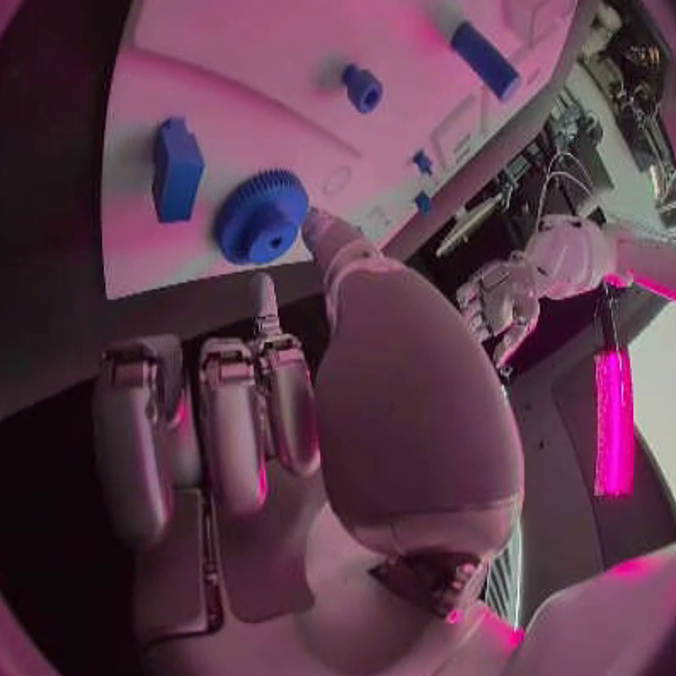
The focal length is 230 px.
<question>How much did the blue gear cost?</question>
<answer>I can't tell the gear's cost from a photo.</answer>
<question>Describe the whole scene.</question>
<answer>A robot hand is reaching toward a pale surface that holds several blue parts, including a toothed wheel. Another robot hand is visible on the right, near a bright pink glowing strip. The whole scene has a pink tint.</answer>
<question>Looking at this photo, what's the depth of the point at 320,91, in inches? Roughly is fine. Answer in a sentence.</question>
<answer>Judging by eye, the point at 320,91 is 3 inches from the camera.</answer>
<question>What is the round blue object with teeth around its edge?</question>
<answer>It is a gear.</answer>
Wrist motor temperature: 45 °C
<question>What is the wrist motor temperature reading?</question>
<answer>45 °C</answer>
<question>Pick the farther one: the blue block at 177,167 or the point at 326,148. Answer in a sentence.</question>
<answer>Comparing the blue block at 177,167 with the point at 326,148, the object at greater depth is the point at 326,148.</answer>
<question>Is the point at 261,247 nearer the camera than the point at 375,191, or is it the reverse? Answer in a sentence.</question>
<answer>Of the point at 261,247 and the point at 375,191, the shallower in depth is the point at 261,247.</answer>
